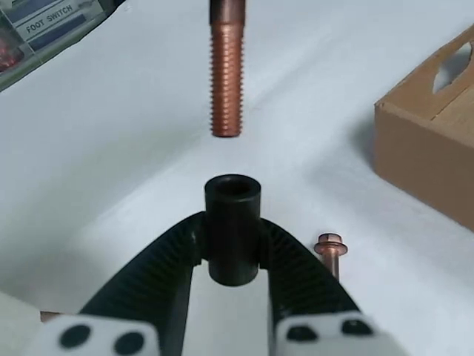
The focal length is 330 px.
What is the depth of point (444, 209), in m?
0.213
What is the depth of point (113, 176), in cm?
31.7
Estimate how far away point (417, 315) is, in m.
0.184
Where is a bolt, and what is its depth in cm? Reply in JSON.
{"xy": [226, 81], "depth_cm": 9.2}
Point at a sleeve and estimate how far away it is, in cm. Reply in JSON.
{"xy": [232, 226], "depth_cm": 12.2}
